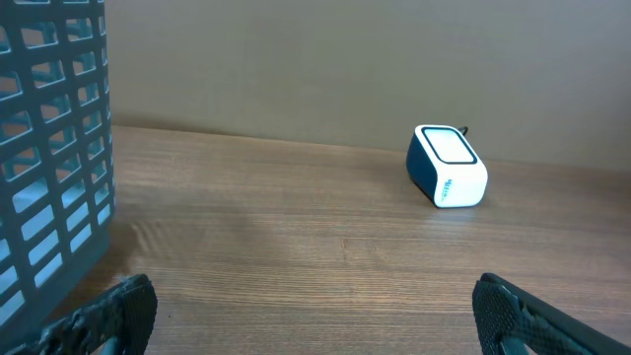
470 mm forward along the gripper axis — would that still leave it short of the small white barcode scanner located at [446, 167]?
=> No
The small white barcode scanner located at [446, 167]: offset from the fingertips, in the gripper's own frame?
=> You'd move 185 mm to the right, 115 mm down and 347 mm forward.
